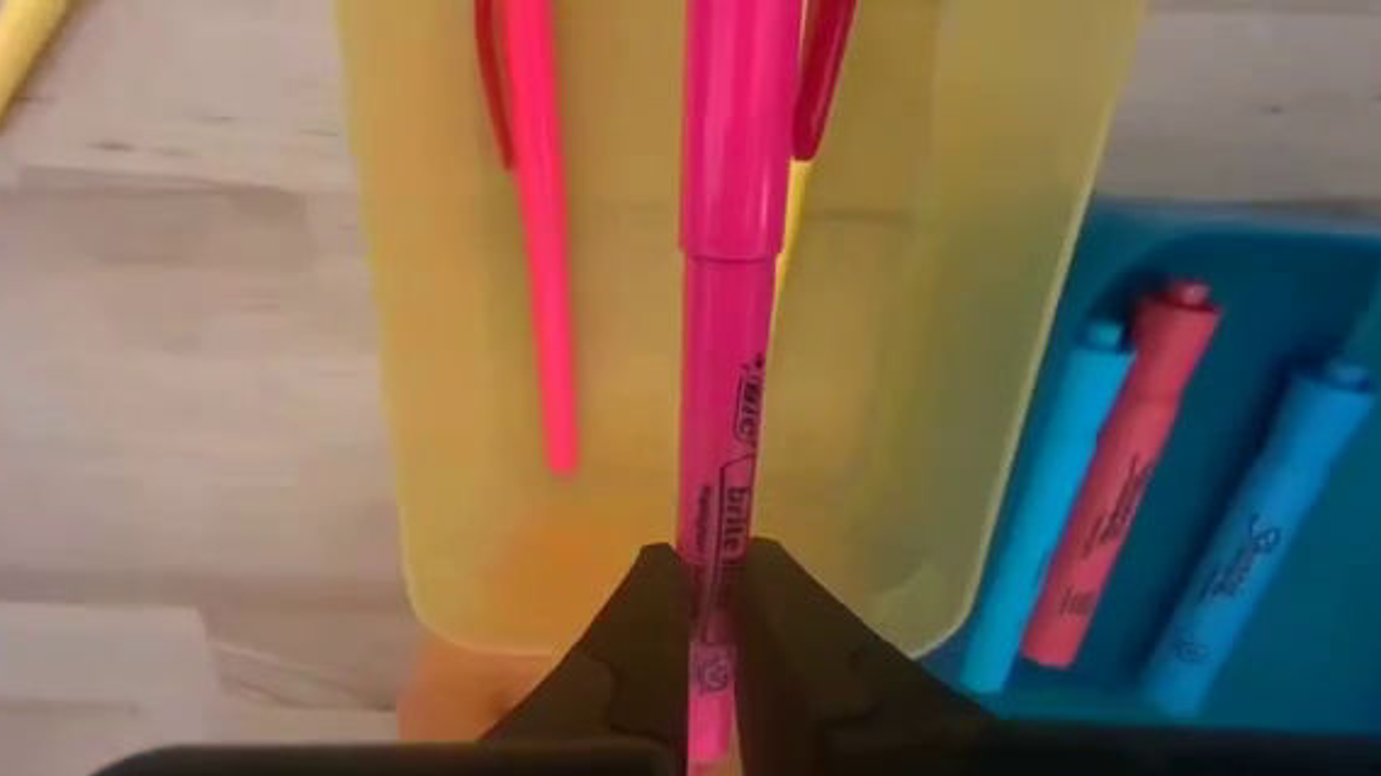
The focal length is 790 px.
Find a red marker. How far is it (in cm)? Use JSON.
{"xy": [1177, 315], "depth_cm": 19.4}
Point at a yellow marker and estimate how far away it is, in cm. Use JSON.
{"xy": [6, 64], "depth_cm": 18.2}
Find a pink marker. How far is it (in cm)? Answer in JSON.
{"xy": [740, 49], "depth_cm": 7.6}
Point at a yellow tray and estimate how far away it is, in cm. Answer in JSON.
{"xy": [983, 76], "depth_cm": 18.4}
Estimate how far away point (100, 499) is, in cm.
24.7
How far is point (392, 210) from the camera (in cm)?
20.3
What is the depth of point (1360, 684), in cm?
21.6
